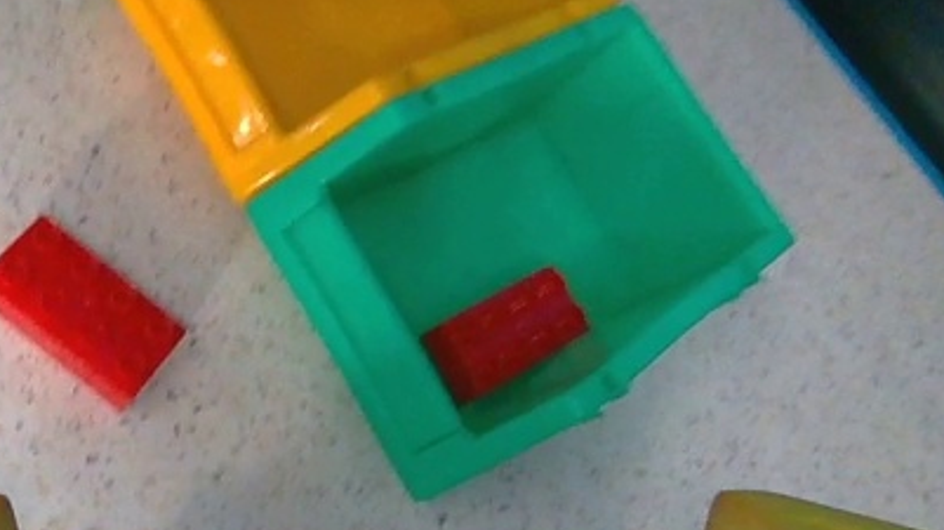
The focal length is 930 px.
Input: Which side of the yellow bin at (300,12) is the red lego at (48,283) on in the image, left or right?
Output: Left.
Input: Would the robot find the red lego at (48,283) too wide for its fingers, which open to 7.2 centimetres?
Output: No.
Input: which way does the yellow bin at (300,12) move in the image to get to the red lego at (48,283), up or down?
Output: Down.
